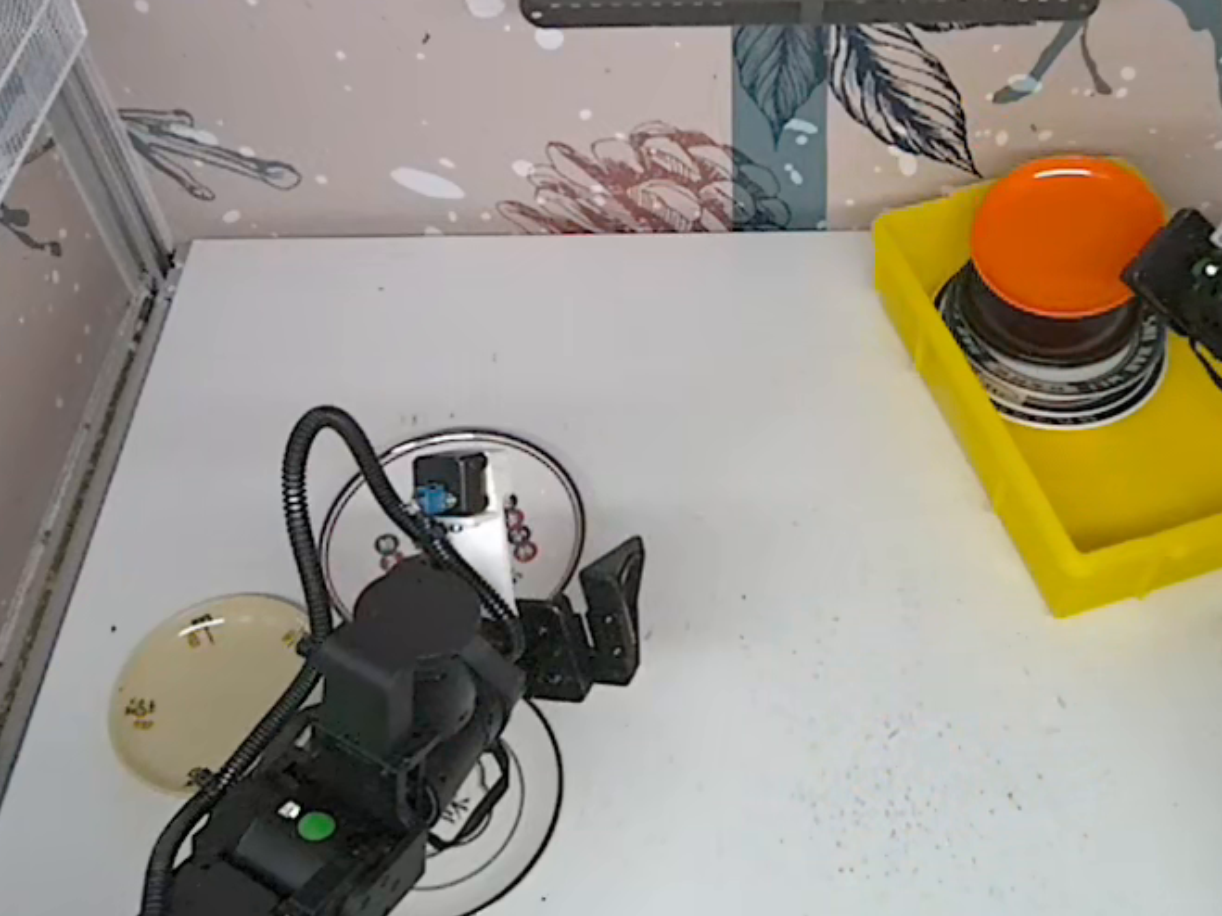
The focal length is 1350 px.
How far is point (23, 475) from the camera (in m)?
1.144
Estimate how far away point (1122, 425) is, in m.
1.089
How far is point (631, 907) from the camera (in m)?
0.855
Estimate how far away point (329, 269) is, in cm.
124.4
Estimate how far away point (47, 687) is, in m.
0.962
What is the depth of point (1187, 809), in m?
0.897
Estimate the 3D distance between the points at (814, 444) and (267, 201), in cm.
56.6
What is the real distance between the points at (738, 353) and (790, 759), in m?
0.372
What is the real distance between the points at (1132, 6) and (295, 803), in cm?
87.6
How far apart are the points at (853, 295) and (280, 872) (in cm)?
78.2
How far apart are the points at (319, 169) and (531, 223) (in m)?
0.199
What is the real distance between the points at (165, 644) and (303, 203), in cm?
45.2
